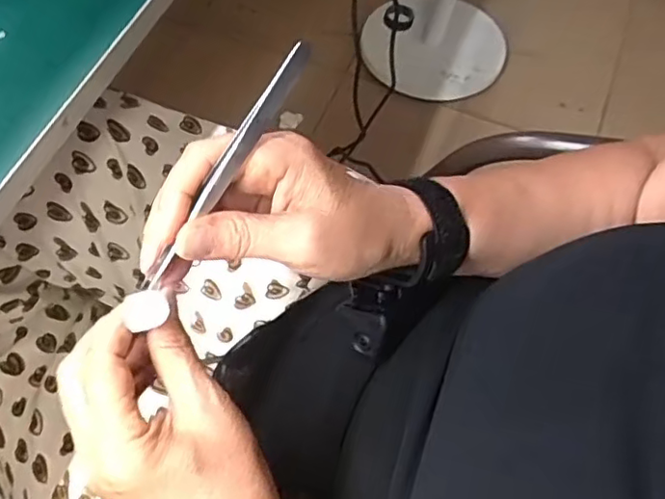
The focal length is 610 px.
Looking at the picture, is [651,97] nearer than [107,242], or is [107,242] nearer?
[107,242]

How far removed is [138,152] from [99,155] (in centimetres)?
2.8

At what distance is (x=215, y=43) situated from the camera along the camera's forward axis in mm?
1277

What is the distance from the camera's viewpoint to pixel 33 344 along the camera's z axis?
471mm

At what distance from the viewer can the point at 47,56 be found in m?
0.333

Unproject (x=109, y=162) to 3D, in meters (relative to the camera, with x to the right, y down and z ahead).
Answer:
(-0.164, -0.064, 0.421)

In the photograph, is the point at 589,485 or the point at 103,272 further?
the point at 103,272

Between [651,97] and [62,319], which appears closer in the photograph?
[62,319]

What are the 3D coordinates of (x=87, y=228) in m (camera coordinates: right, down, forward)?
(-0.185, -0.015, 0.432)

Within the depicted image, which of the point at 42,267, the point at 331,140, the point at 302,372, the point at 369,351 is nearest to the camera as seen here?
the point at 369,351

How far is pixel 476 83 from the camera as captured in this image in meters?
1.225

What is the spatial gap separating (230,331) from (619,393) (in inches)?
11.03

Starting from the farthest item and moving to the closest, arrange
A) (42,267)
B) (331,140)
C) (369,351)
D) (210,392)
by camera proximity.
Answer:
(331,140), (42,267), (369,351), (210,392)

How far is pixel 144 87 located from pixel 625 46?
1.049 metres

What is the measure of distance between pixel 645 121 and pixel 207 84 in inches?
36.55

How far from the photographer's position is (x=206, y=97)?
1382 millimetres

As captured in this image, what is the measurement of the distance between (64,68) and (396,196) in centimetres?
20.5

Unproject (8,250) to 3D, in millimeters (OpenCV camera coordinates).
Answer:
(-246, 2, 428)

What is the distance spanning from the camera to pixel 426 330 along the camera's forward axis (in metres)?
0.375

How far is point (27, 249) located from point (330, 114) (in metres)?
0.795

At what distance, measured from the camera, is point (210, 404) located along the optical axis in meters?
0.271

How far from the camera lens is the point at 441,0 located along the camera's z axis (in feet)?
3.998

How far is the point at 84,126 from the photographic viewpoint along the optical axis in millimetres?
413
